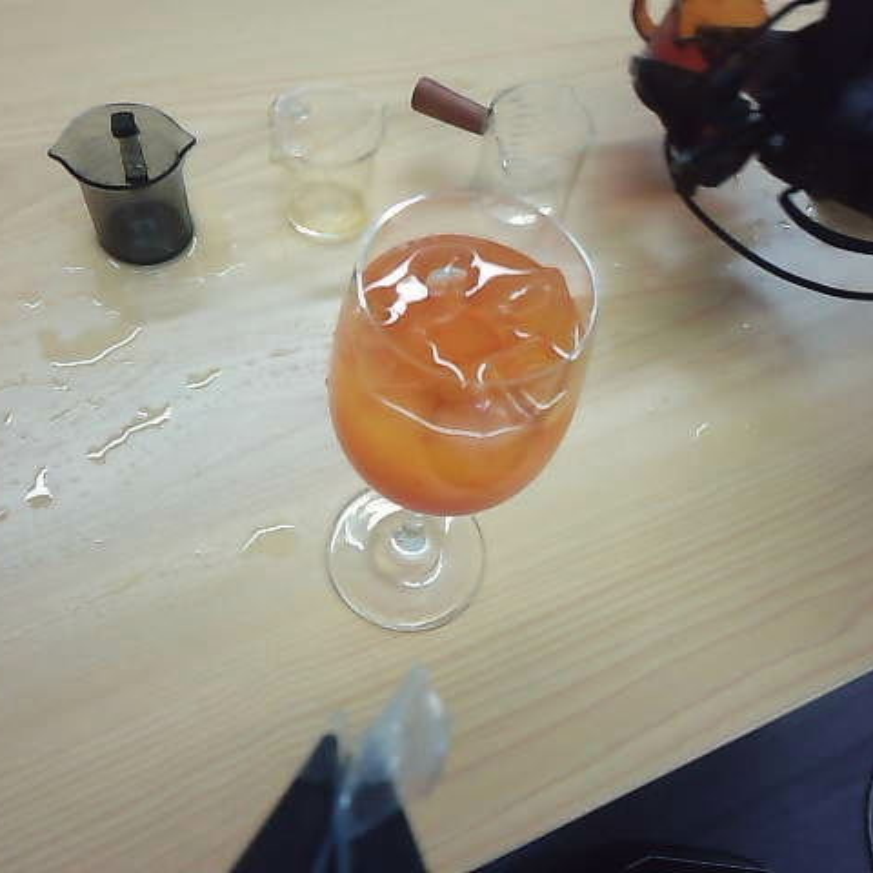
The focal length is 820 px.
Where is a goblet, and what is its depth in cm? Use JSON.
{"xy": [457, 364], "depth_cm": 22.2}
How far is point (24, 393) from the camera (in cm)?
40.5
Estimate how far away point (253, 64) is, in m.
0.53
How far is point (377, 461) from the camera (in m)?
0.24
